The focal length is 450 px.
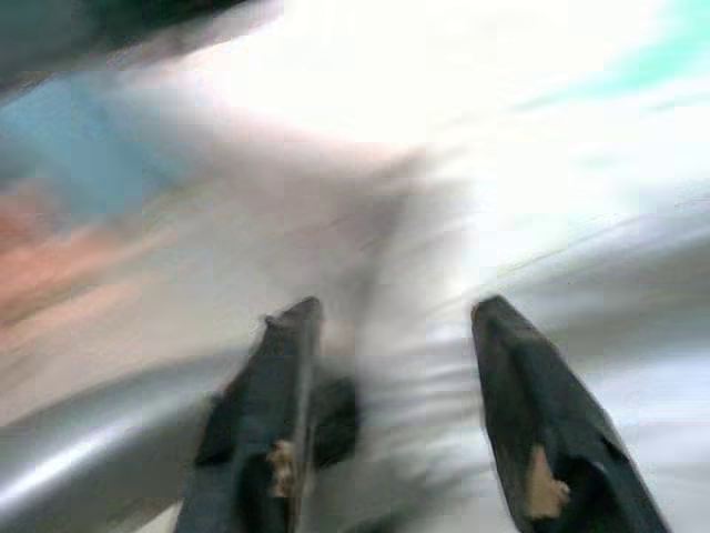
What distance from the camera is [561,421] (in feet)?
0.215

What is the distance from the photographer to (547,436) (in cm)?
6.5

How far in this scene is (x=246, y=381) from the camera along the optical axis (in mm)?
72

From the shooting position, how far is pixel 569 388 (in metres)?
0.071

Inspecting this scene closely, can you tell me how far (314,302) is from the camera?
0.101 meters

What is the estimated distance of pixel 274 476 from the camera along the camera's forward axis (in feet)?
0.209

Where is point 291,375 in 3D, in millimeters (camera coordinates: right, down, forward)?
(-10, 19, 74)

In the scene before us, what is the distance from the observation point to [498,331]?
0.086 m

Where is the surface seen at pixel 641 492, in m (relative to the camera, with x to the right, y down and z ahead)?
(0.040, 0.032, 0.062)

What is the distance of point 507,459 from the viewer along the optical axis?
8.1cm

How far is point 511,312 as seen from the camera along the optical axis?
0.095 metres
